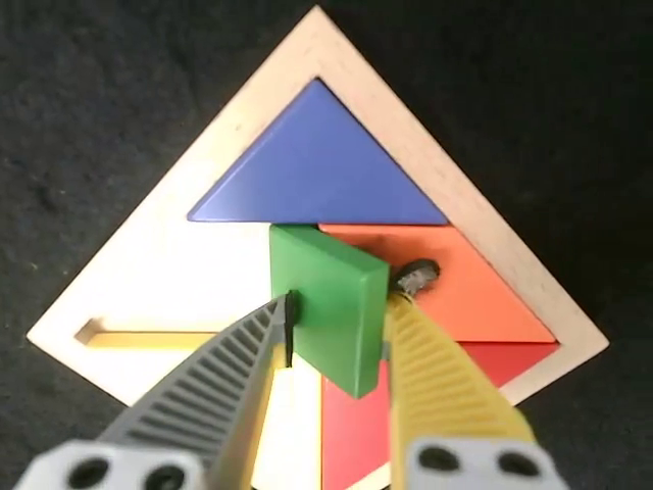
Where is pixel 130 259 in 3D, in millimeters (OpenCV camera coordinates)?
(-50, 6, 127)

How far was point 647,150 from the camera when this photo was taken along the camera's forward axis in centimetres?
11.2

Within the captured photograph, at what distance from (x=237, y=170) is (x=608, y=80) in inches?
3.46

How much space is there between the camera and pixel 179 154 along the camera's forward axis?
114 mm

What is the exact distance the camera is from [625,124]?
0.358ft

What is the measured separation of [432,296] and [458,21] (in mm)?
69

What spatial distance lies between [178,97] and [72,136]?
2.8 cm

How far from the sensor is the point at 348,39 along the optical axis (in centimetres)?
10.2

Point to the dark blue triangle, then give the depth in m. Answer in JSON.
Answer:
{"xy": [316, 164], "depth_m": 0.113}

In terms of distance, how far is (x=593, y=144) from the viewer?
11.1cm

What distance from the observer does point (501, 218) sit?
0.387 ft

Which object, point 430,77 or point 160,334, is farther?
point 160,334

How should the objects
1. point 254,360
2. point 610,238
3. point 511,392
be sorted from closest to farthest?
point 254,360 < point 610,238 < point 511,392

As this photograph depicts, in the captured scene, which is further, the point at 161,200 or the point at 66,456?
the point at 161,200

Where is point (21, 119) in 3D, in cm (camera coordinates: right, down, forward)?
(-7.0, -2.9, 11.1)

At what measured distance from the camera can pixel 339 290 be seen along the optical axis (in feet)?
0.353

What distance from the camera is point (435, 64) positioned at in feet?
0.341

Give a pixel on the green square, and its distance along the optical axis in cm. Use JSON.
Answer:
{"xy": [328, 307], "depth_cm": 11.2}

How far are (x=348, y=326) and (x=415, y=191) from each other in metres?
0.037
